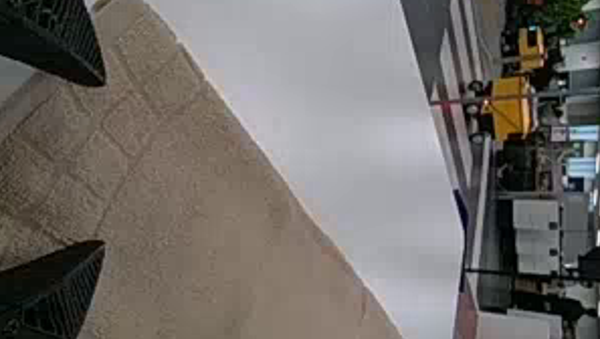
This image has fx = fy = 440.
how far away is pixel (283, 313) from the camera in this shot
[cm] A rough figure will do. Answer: 37 cm
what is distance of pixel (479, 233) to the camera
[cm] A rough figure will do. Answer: 651 cm
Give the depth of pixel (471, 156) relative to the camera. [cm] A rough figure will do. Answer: 597 cm
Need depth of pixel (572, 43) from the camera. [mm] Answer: 8237 mm
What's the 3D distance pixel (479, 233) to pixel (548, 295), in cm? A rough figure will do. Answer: 200 cm
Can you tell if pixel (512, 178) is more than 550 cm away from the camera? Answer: Yes
